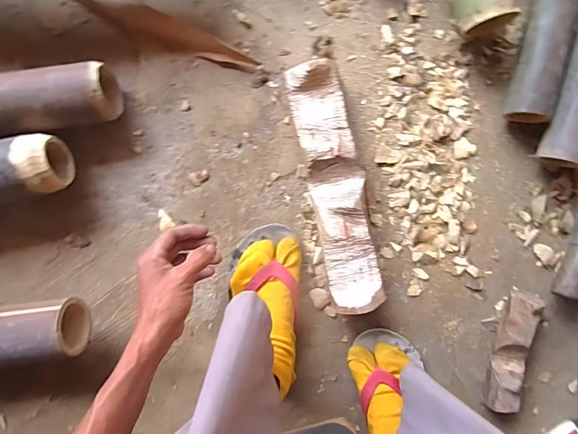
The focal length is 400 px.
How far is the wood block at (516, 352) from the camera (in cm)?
56.2
